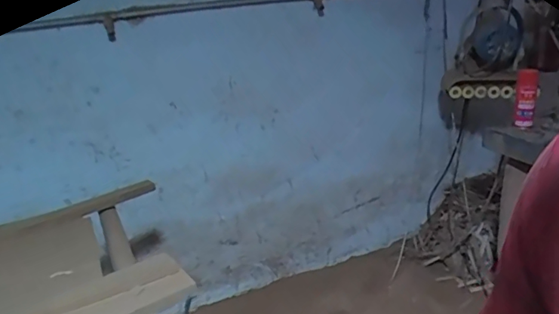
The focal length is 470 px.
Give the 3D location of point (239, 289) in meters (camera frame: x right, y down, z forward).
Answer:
(-0.201, 0.660, 2.354)

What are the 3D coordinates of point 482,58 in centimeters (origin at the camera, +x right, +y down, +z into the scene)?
(87.5, -42.5, 203.0)

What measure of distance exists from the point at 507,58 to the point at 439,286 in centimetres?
109.9

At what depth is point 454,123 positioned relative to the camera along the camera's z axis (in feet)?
8.385

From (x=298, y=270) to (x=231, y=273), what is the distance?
1.181 feet

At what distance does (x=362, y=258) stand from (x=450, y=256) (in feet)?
1.485

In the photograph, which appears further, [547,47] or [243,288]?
[243,288]

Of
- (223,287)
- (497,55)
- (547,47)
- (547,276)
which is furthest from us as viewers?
(223,287)

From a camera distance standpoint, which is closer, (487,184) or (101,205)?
(101,205)

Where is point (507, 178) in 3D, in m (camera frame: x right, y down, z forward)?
(0.864, 0.083, 1.789)

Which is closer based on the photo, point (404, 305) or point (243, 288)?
point (404, 305)

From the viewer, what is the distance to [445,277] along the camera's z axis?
7.677ft

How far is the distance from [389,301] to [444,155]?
0.969m

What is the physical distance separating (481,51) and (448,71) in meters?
0.474

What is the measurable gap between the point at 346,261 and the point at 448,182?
792mm

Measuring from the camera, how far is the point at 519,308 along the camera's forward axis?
0.296 m

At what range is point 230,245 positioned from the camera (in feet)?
7.475

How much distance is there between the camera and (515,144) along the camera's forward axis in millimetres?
1746

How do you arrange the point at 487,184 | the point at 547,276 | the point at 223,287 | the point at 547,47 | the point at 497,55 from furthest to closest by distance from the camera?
the point at 487,184, the point at 223,287, the point at 497,55, the point at 547,47, the point at 547,276

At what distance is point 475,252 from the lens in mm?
2380

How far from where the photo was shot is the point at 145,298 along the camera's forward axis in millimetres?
824

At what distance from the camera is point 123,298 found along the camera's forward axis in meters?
0.826

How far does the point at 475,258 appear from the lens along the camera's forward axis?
7.771 feet
